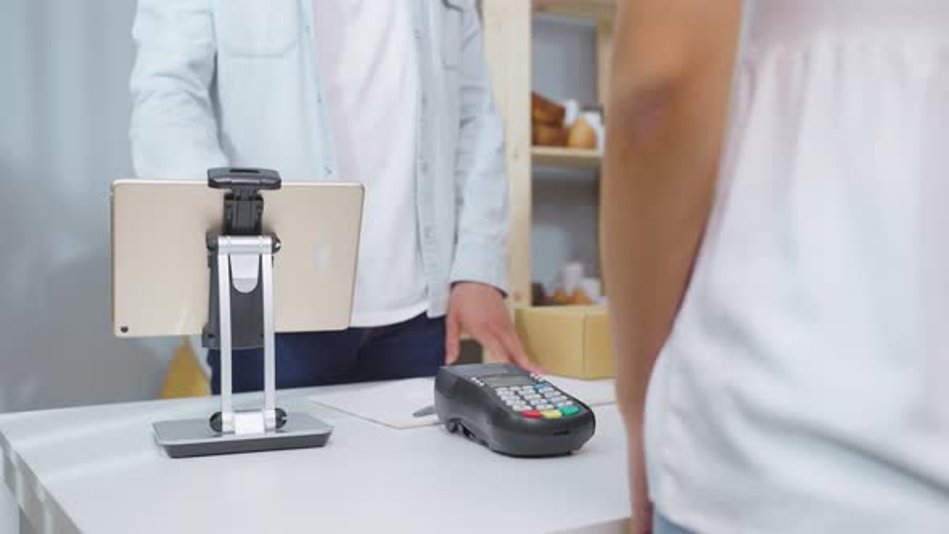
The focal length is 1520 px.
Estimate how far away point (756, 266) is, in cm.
97.2
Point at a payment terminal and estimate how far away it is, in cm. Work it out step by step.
Location: (510, 410)
Opposite edges: (435, 388), (592, 435)
Span in pixels = √((592 − 435)² + (435 − 388)²) = 164 px
Physical span ≈ 14.9 cm
Distance = focal length × physical span ÷ span in pixels = 1520 × 14.9 ÷ 164 = 138.1 cm
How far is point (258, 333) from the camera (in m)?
1.47
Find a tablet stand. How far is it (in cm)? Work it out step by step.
Location: (242, 330)
Opposite edges: (242, 169), (242, 449)
Span in pixels = 449 − 169 = 280 px
Physical span ≈ 26.5 cm
Distance = focal length × physical span ÷ span in pixels = 1520 × 26.5 ÷ 280 = 143.9 cm
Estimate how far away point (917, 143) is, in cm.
95.8
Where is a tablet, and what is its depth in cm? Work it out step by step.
Location: (184, 267)
Opposite edges: (113, 258), (357, 248)
Span in pixels = √((357 − 113)² + (258 − 248)²) = 244 px
Physical span ≈ 23.7 cm
Distance = focal length × physical span ÷ span in pixels = 1520 × 23.7 ÷ 244 = 147.6 cm
